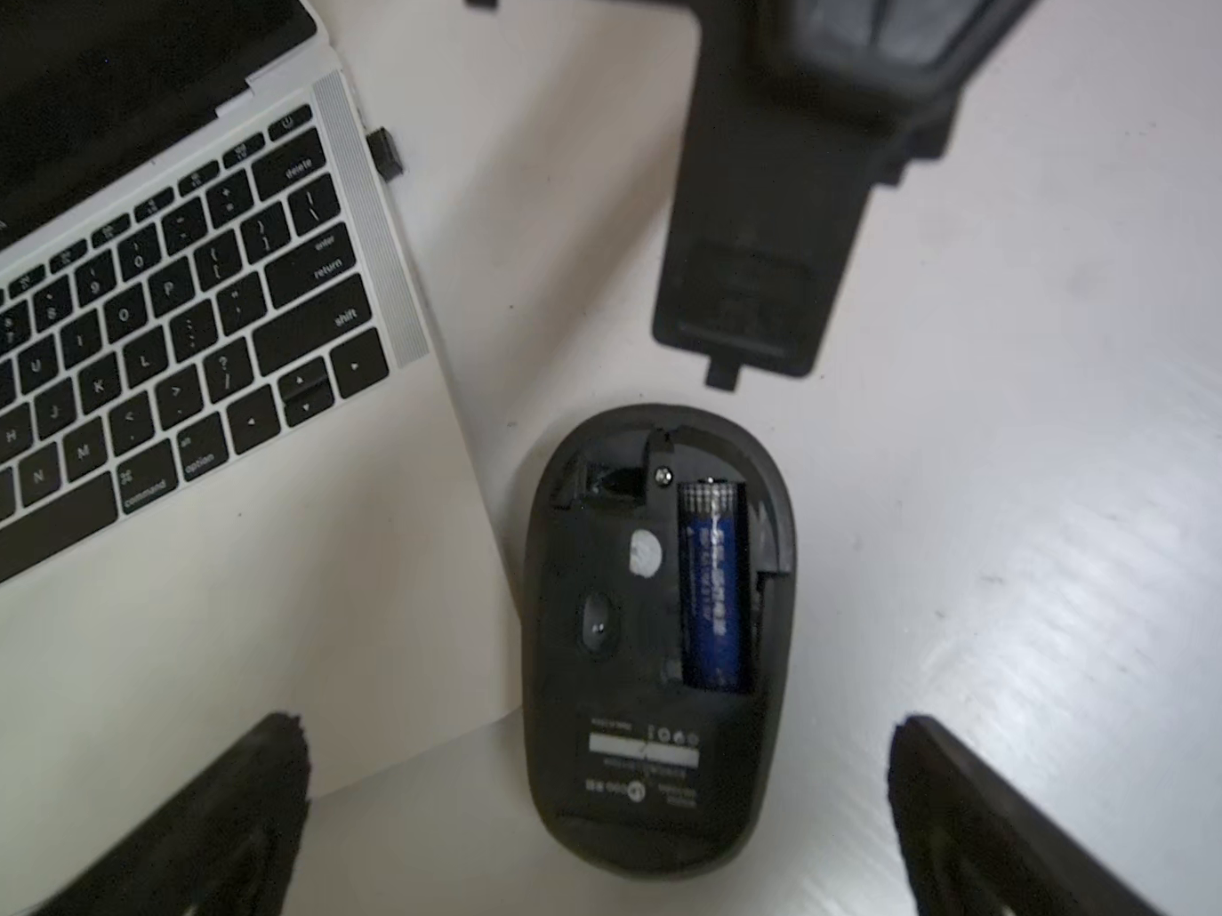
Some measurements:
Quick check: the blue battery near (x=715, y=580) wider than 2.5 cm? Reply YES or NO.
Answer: NO.
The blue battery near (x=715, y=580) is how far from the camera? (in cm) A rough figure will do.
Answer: The blue battery near (x=715, y=580) sits about 13 cm away.
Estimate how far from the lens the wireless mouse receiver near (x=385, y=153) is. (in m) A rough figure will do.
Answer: I'd say 0.20 m.
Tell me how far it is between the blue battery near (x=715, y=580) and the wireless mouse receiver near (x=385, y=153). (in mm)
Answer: I'd say 164 mm.
